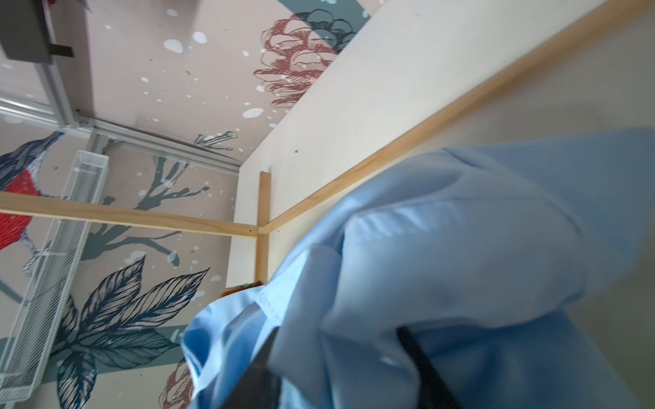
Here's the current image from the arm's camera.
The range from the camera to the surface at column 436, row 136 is 24.3cm.
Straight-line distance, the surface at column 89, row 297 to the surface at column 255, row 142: 53.6cm.
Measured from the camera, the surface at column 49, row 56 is 30.7cm away.
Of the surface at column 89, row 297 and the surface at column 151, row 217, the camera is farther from the surface at column 89, row 297.
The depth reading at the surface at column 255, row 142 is 76.8cm.
